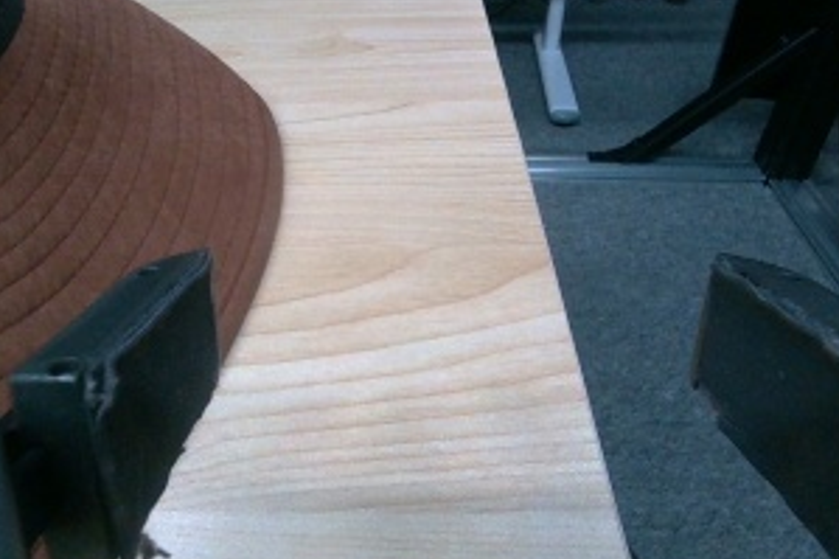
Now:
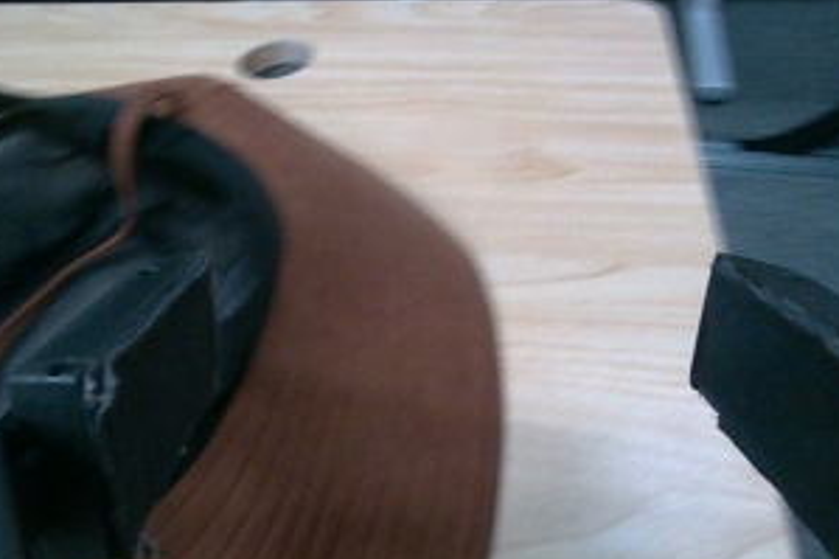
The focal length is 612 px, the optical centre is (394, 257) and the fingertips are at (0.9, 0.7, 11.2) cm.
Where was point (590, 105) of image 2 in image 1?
[397, 7]
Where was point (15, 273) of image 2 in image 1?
out of view
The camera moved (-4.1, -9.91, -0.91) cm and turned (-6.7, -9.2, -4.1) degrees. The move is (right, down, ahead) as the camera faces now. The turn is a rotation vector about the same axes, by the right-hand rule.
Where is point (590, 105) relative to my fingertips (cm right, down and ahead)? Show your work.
Match in image 1: (397, 7)
Lens distortion: small
Without the rotation = (397, 7) rotated by (6.7, 9.2, 4.1) degrees = (521, -82)
Shift in y = -82 - 105 = -187 px
Pixels from centre = -82 - 257 = -339 px
Depth = (focal length * move down - pixels from centre * move ahead) / shift = (612 * (-9.91) - (-339) * (-0.91)) / (-187) = (-6064.92 - 308.49) / (-187) = -6373.41 / (-187) = 34.1 cm
Right of the camera = (x - centre x) * depth / focal length = (590 - 394) * 34.1 / 612 = 10.9 cm
Down from the camera = (y - centre y) * depth / focal length = (105 - 257) * 34.1 / 612 = -8.5 cm
Offset = (right, down, depth) - fingertips = (10.9, -8.5, 34.1) - (0.9, 0.7, 11.2) = (10.0, -9.2, 22.9) cm
Would the fingertips close on that exact spot? no
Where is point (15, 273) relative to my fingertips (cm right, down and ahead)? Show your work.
Match in image 1: out of view, so can't triangulate
Depth ~ 24.6 cm
Right of the camera ~ -15.4 cm
Down from the camera ~ 0.6 cm
Offset = (right, down, depth) - fingertips = (-15.4, 0.6, 24.6) - (0.9, 0.7, 11.2) = (-16.3, -0.1, 13.4) cm
Would the fingertips close on that exact spot? no
